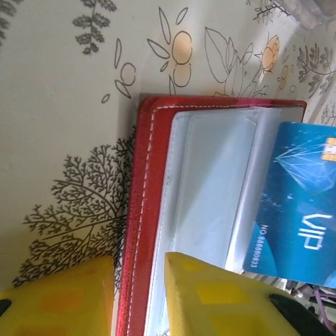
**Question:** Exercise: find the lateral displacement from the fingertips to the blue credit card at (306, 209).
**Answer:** Maybe 0.085 meters to the right.

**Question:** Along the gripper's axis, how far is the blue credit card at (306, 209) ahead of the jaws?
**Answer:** Looks like 0.047 meters.

